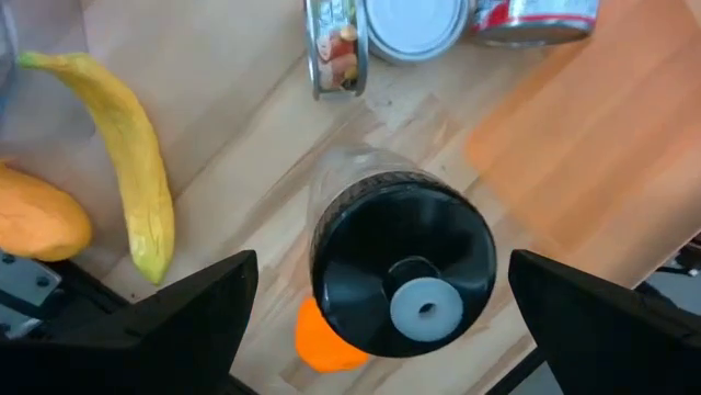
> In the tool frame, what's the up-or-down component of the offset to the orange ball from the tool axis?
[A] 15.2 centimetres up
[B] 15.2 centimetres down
[B]
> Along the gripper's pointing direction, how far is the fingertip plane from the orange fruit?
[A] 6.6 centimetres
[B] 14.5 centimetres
[B]
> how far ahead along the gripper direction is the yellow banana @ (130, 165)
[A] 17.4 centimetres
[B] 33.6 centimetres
[A]
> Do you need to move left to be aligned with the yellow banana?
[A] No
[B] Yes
[B]
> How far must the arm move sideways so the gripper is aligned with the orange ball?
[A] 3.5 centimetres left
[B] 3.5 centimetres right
[A]
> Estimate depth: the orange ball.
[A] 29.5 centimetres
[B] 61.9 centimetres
[A]
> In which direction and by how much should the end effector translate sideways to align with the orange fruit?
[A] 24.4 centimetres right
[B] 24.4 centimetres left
[B]
